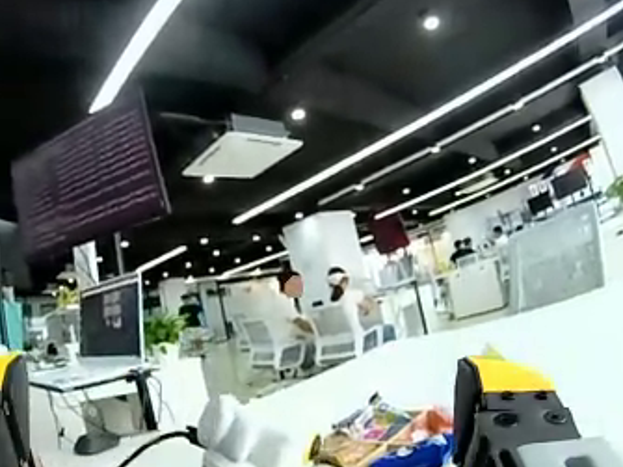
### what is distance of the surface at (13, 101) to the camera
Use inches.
97 in.

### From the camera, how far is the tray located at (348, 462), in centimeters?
38 cm.

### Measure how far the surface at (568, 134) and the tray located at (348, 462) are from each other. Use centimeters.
699 cm.

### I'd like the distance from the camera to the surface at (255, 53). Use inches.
118 in.

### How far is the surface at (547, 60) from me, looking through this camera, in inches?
159 in.

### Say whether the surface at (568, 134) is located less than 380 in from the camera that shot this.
Yep.

